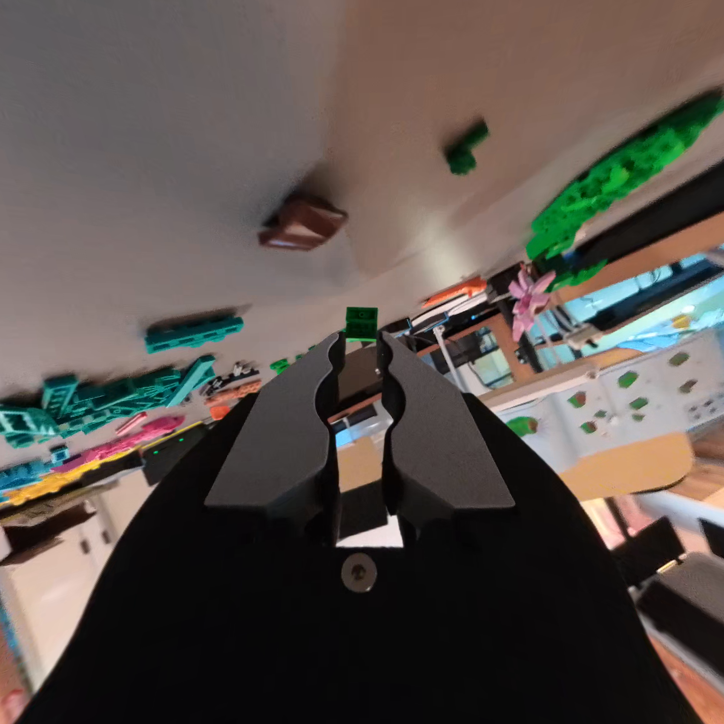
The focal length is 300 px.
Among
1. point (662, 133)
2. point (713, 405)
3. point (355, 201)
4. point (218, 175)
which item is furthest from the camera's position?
point (713, 405)

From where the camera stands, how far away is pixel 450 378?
8.198 ft

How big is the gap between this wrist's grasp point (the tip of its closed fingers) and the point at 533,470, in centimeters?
9.9

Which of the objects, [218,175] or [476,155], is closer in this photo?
[218,175]

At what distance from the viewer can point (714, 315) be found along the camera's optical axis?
4.497m

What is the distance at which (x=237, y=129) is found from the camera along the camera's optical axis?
0.156 feet

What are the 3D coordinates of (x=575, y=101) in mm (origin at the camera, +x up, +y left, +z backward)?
(71, -58, -83)

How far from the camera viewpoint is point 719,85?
116 millimetres

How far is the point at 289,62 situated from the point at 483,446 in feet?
0.272

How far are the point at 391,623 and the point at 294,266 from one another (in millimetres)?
94

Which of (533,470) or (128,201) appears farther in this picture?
(533,470)

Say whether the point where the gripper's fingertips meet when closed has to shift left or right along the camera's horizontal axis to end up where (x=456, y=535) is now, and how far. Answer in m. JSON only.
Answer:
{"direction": "right", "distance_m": 0.019}

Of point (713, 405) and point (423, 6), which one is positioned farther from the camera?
point (713, 405)

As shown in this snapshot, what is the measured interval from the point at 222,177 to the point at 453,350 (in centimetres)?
268.4

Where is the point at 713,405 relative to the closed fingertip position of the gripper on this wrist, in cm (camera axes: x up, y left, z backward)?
(-7.1, -45.7, -24.1)

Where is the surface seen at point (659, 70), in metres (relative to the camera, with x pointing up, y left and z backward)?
(0.083, -0.085, -0.086)

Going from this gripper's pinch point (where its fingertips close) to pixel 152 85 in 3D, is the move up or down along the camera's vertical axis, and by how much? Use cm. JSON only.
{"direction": "up", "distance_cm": 2.1}

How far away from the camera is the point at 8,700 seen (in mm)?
2232

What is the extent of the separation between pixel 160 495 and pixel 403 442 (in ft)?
0.186

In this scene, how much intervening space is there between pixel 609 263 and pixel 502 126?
0.526m

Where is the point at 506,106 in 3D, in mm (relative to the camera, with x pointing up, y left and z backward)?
(60, -34, -72)

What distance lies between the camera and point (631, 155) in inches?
5.19

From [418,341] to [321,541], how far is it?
1791mm

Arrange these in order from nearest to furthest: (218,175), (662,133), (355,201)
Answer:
1. (218,175)
2. (355,201)
3. (662,133)

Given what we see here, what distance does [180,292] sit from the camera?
0.085 meters

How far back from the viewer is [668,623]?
0.527 m

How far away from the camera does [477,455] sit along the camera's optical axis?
7.5 centimetres
